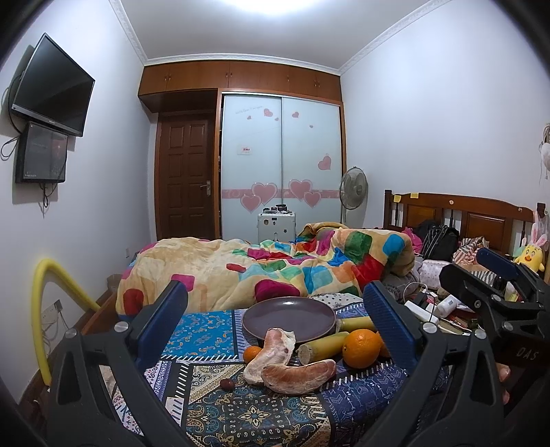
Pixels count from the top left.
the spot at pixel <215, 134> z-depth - 7 ft.
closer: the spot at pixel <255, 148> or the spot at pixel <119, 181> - The spot at pixel <119, 181>.
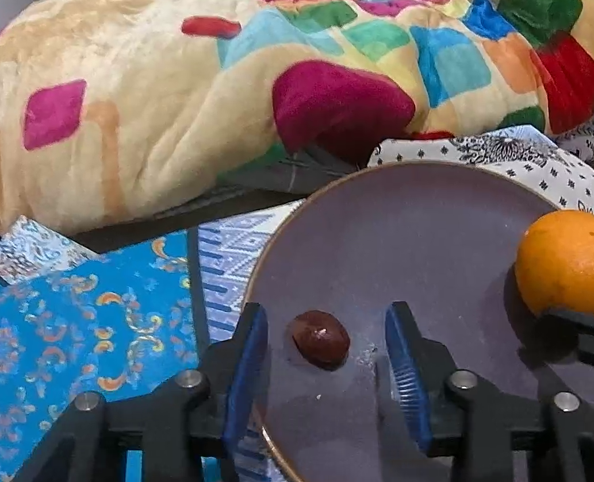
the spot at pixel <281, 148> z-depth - 1 ft.
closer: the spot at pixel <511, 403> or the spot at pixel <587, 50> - The spot at pixel <511, 403>.
